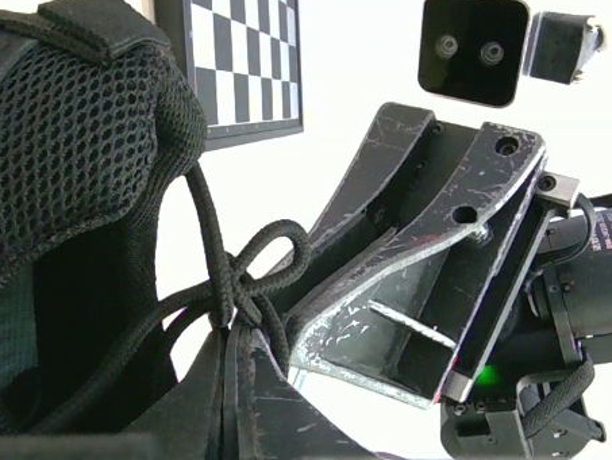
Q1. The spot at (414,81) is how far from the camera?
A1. ~641 millimeters.

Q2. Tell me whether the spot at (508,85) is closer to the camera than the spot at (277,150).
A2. Yes.

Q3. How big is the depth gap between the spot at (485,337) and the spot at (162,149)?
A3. ~117 millimeters.

